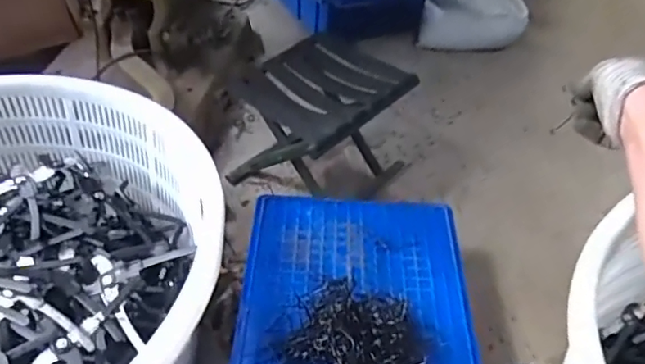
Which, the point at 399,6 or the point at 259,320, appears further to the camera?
the point at 399,6

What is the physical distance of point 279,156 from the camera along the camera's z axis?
104.2cm

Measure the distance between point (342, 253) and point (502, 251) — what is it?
16.72 inches

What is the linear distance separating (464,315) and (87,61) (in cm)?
104.3

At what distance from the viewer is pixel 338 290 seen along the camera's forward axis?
73.5 centimetres

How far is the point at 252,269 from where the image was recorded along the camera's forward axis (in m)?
0.836

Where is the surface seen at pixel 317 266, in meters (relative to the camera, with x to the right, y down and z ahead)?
(-0.008, 0.130, 0.839)

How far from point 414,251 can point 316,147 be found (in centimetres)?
23.1

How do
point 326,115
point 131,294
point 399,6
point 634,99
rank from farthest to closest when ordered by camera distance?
1. point 399,6
2. point 326,115
3. point 131,294
4. point 634,99

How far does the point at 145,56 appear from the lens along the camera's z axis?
123.9 centimetres

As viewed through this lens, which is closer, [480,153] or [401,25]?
[480,153]

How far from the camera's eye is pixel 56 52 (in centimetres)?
130.8

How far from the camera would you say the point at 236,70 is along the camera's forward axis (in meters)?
1.461

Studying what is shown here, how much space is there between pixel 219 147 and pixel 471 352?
29.38 inches

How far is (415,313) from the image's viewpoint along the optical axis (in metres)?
0.783

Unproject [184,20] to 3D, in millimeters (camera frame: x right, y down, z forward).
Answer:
(-316, -371, 1246)

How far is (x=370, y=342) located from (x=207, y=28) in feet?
3.297

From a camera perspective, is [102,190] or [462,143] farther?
[462,143]

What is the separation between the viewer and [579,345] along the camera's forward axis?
1.910 ft

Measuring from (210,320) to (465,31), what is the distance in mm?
1100

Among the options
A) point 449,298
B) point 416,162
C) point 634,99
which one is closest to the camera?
point 634,99

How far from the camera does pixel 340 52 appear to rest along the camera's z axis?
1121 millimetres

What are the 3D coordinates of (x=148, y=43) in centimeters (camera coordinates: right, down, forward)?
(-39.5, -31.5, 123.2)
